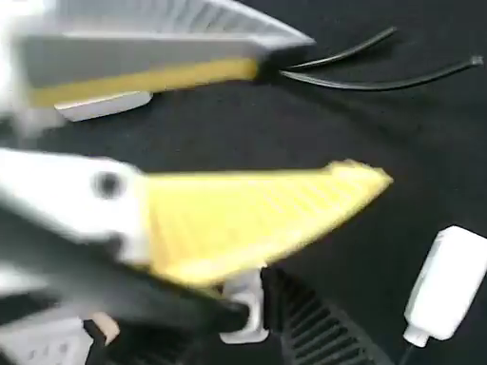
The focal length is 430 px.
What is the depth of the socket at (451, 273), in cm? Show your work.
Real size: about 6.0 cm
Endpoints: (418, 347), (471, 231)
Size in pixels = sqrt((471 - 418)^2 + (347 - 231)^2) = 128 px
Distance from the camera = focal length * real size / size in pixels = 430 * 6.0 / 128 = 20.2 cm
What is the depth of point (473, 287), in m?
0.189
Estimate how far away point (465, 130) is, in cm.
23.2
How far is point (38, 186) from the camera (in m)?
0.065
